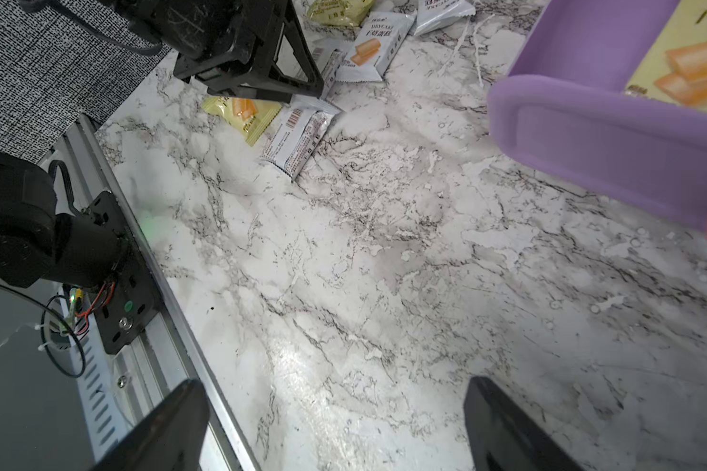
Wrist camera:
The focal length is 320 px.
> In the approach direction, what's the distance between the fingertips and the yellow packet at (342,7)? Roughly is fine.
~0.37 m
> Horizontal and vertical move so the jaws point at the yellow packet at (342,7)? Roughly is fine.
right 0.01 m, then up 0.13 m
